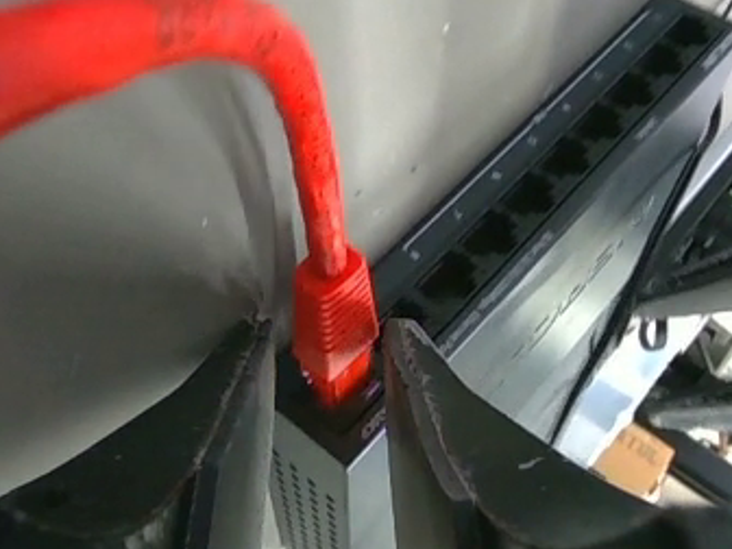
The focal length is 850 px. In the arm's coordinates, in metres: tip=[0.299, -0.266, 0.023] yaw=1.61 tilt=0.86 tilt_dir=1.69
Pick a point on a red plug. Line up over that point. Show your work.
Red plug: pixel (332, 297)
Where the gripper would land: (325, 341)
Offset right in the image ≈ -0.002 m
Offset up in the image ≈ 0.018 m
Image right, in the arm's axes = (cos(yaw), sin(yaw)) = (cos(1.61), sin(1.61)) = (-0.039, 0.999)
Image up, in the arm's axes = (-sin(yaw), cos(yaw)) = (-0.999, -0.039)
Move = offset right × image right + offset up × image up = -0.002 × (-0.039, 0.999) + 0.018 × (-0.999, -0.039) = (-0.018, -0.003) m
New position = tip + move = (0.299, -0.266) + (-0.018, -0.003) = (0.281, -0.269) m
Distance to move = √((-0.018)² + (-0.003)²) = 0.018 m
Lined up before moving (within 0.02 m)? 0.018 < 0.02, so yes
